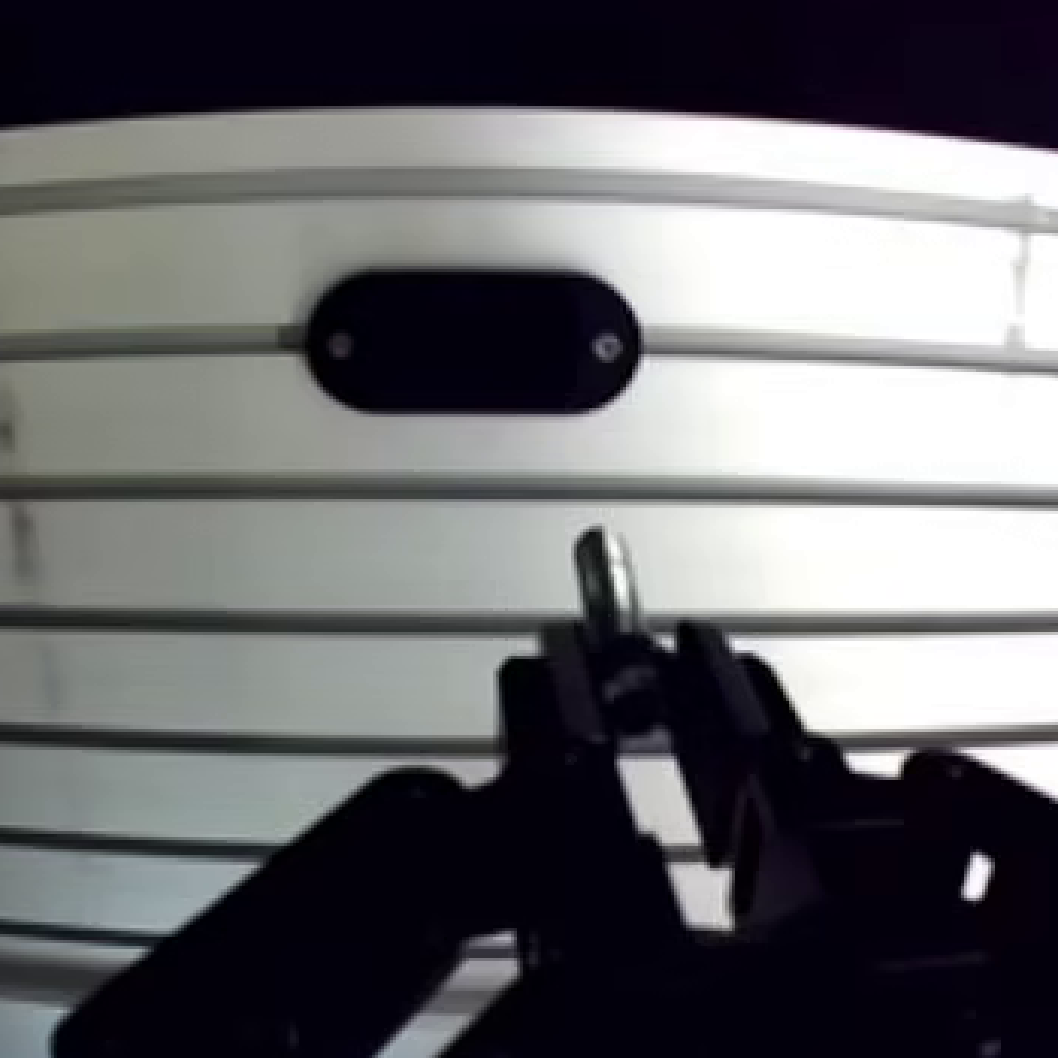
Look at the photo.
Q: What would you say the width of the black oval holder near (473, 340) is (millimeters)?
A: 44
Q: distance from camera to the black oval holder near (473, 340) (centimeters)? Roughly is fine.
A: 35
